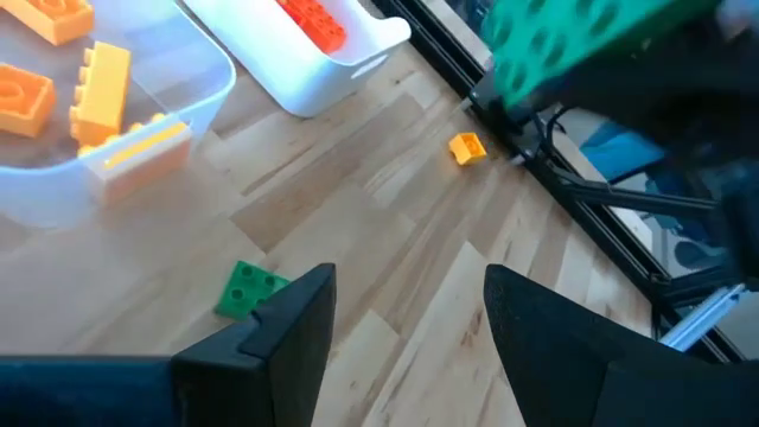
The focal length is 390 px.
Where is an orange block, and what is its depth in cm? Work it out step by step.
Location: (27, 89)
Opposite edges: (27, 71), (27, 135)
Size in the image = 135 - 71 = 64 px
Real size ~ 3.8 cm
Depth = focal length * real size / size in the image = 390 * 3.8 / 64 = 23.2 cm
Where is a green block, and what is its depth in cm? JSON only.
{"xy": [254, 284], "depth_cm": 25.4}
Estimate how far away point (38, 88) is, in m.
0.231
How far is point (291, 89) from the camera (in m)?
0.335
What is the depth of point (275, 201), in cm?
31.3
